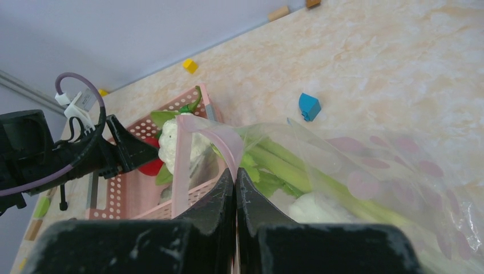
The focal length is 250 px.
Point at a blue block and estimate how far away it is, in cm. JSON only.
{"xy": [310, 107], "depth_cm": 40.4}
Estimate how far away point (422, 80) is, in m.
0.372
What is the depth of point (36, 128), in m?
0.329
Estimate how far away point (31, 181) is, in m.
0.311
